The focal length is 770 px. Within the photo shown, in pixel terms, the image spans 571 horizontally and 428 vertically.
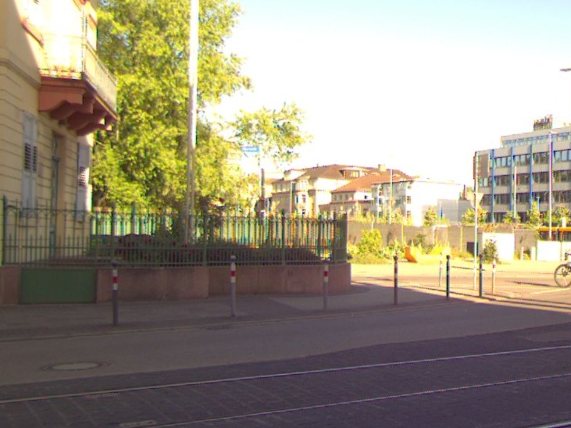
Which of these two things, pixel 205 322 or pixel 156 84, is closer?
pixel 205 322

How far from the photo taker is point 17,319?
41.7ft

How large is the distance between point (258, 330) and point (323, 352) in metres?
2.75

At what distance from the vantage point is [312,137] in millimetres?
62272

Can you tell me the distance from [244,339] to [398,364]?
3.05m

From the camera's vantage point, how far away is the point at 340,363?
26.7 ft

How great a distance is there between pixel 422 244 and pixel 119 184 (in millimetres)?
21670

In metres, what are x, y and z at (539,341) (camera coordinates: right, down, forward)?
(3.21, 1.57, 9.35)

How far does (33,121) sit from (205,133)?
42.8 metres

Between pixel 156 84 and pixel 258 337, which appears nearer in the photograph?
pixel 258 337

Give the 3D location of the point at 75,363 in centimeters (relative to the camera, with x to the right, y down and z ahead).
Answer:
(-221, 156, 889)

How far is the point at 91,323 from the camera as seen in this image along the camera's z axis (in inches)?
491

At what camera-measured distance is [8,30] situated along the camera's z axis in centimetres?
1588

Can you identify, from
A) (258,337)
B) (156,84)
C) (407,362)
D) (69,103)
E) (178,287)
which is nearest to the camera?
(407,362)

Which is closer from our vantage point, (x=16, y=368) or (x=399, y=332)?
(x=16, y=368)

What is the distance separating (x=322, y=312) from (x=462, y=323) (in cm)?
295

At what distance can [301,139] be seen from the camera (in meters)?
62.3

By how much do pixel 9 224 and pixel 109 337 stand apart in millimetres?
5463

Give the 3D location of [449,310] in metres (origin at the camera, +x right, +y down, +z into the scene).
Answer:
(3.08, 1.75, 14.12)

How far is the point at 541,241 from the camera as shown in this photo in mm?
55886

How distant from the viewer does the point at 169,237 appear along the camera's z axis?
17.0 m

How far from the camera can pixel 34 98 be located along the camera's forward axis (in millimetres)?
17707

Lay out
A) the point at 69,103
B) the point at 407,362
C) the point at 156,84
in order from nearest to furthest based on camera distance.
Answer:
the point at 407,362 < the point at 69,103 < the point at 156,84
